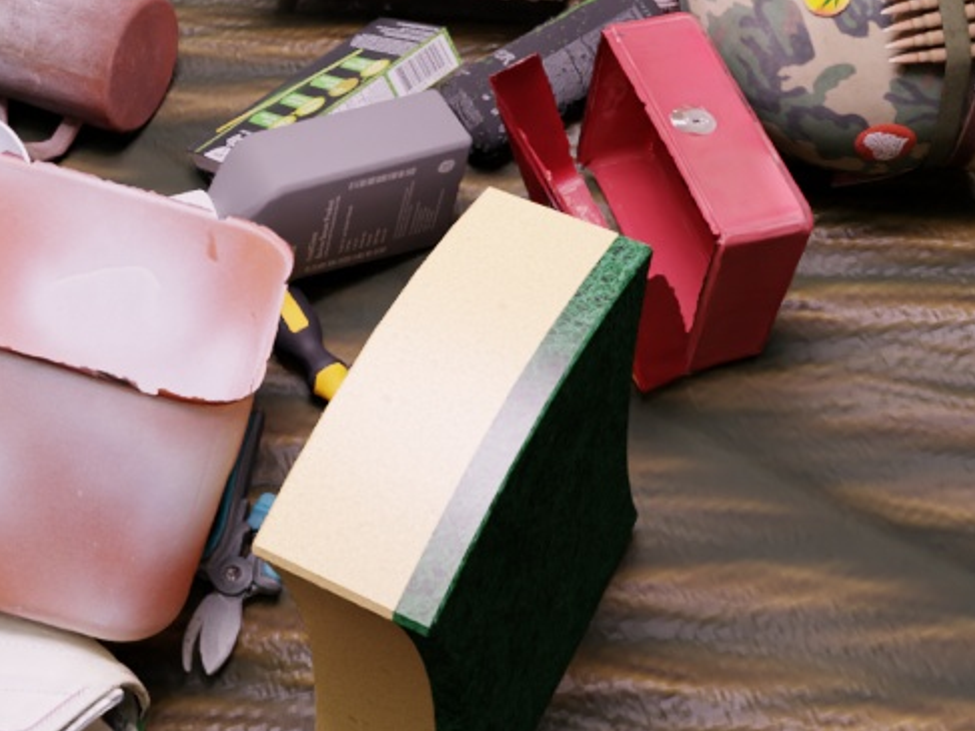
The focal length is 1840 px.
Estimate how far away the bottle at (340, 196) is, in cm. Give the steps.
Edge pixels: (209, 202), (471, 140)
Real size ≈ 14.5 cm
Apparent size = √((471 - 209)² + (202 - 140)²) = 269 px
Distance = focal length · real size / apparent size = 1840 · 14.5 / 269 = 99.2 cm
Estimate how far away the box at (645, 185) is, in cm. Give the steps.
Edge pixels: (528, 56), (707, 370)
Real size ≈ 18.9 cm
Apparent size = √((707 - 528)² + (370 - 56)²) = 361 px
Distance = focal length · real size / apparent size = 1840 · 18.9 / 361 = 96.3 cm
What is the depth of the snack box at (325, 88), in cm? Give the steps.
Edge pixels: (190, 157), (458, 50)
Real size ≈ 16.8 cm
Apparent size = √((458 - 190)² + (157 - 50)²) = 289 px
Distance = focal length · real size / apparent size = 1840 · 16.8 / 289 = 107.0 cm
